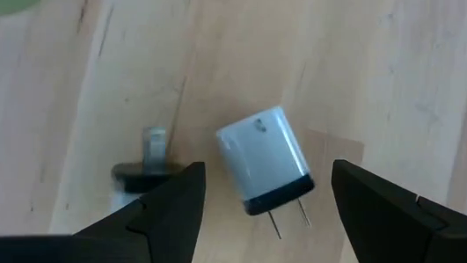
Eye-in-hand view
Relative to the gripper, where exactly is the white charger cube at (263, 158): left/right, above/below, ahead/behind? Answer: left: 0.005 metres, up: 0.007 metres, forward: 0.001 metres
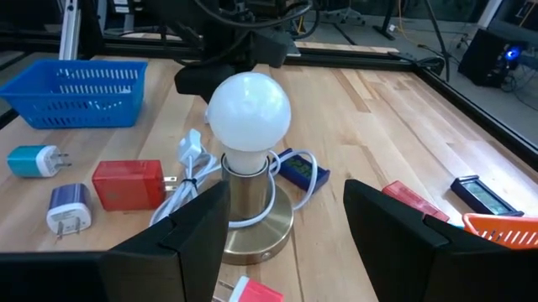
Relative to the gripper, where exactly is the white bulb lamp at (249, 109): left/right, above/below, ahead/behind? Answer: left: 0.023 metres, up: 0.017 metres, forward: 0.083 metres
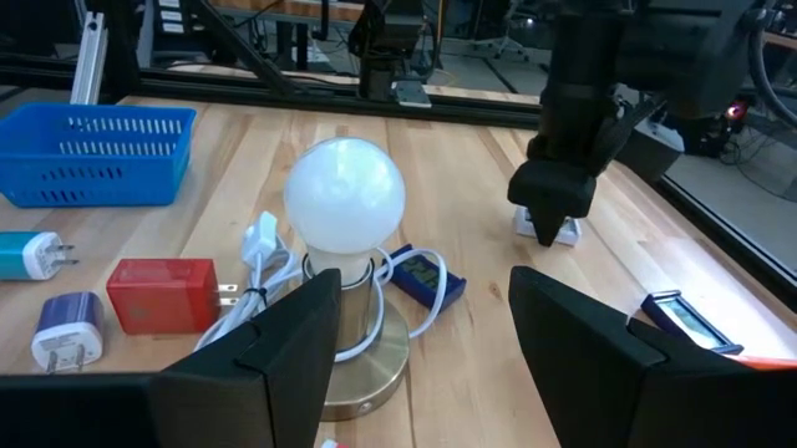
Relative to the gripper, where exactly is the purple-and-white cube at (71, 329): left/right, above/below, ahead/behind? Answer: left: 0.196 metres, down: 0.082 metres, forward: 0.097 metres
